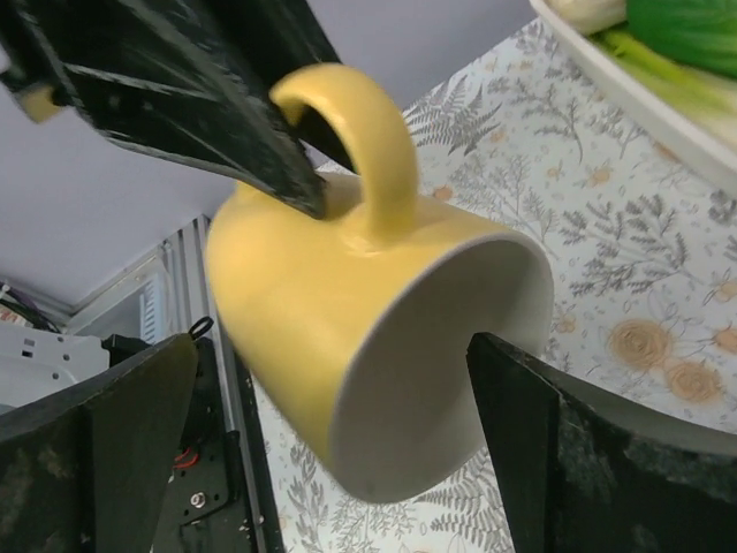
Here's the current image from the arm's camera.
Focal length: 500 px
Q1. What distance is the point at (548,196) from the camera at?
A1. ~46.8 cm

Q2. What's the front-to-back distance from the point at (632,317) to the point at (92,195), relative to the camera?
A2. ~24.5 cm

Q3. Estimate the distance between the camera and the point at (361,33).
A3. ~58.5 cm

Q4. Taking depth into account, what's the distance between the point at (92,195) and the point at (348,214)?
A4. ~64.0 cm

Q5. What's the depth to the point at (348,214)?
A5. ~11.4 cm

